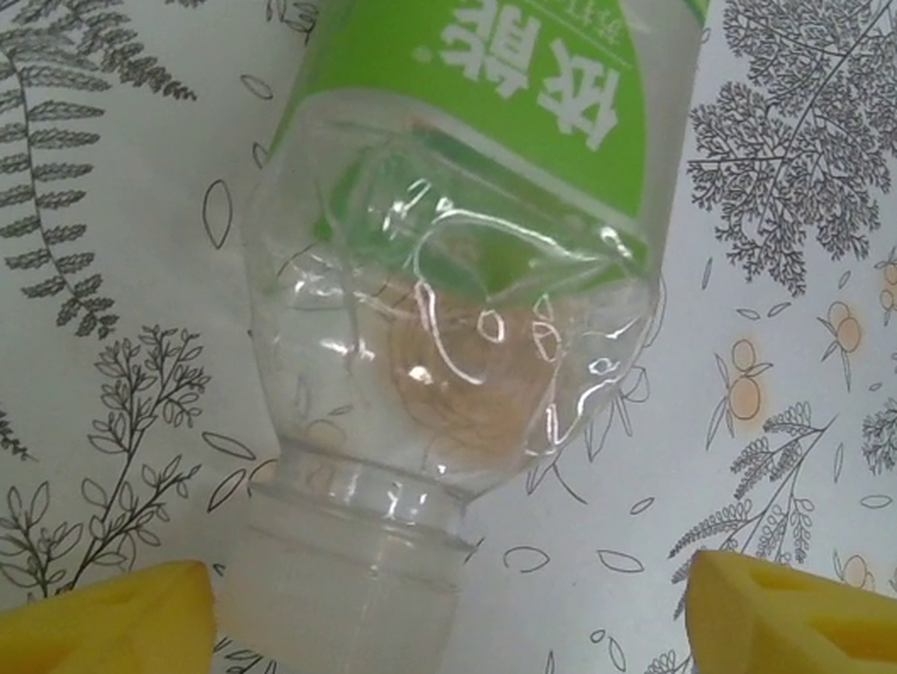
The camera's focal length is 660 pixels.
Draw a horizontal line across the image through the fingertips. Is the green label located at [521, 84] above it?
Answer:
yes
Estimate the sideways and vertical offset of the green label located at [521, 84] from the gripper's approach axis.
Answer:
0.9 cm to the right, 6.6 cm up
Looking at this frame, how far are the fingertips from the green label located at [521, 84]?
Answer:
roughly 6.8 cm
